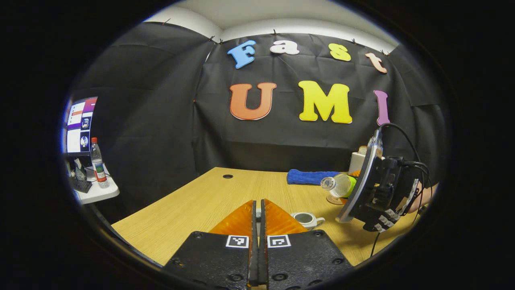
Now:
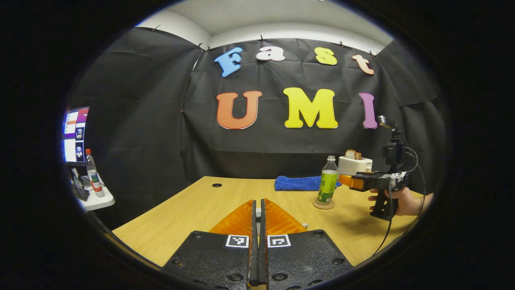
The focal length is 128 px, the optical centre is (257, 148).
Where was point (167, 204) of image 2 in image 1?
[175, 194]
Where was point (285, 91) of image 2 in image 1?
[300, 83]
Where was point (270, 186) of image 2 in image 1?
[282, 179]
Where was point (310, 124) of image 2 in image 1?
[324, 117]
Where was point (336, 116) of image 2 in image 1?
[351, 111]
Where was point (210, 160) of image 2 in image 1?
[222, 151]
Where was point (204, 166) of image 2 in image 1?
[215, 157]
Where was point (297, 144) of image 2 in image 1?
[311, 137]
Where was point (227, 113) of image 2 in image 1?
[240, 103]
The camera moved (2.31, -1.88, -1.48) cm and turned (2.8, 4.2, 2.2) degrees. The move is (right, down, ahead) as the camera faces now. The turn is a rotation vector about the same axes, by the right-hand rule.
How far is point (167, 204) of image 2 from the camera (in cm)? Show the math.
Same point in image 1: (175, 194)
Lens distortion: too large to triangulate
Depth by eye: about 35.4 cm
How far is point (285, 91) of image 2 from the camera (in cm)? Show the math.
Same point in image 1: (300, 83)
Lens distortion: too large to triangulate
Depth by eye: about 76.5 cm
